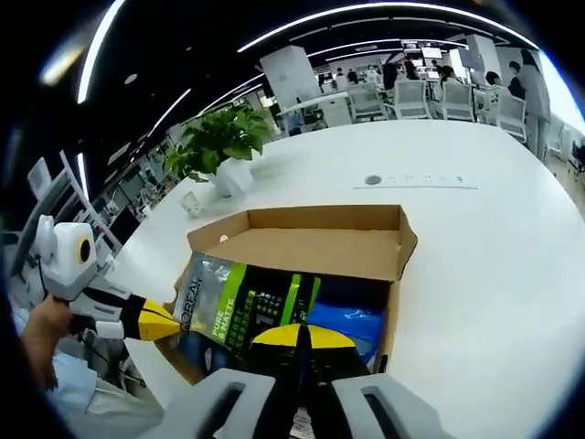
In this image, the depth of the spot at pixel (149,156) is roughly 171.6 inches.
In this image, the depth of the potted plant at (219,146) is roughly 19.3 inches.
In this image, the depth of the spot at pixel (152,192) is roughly 171.0 inches.
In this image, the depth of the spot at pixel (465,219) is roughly 9.6 inches.
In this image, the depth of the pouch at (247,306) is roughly 5.6 inches.
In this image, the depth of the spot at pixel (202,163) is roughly 19.9 inches.
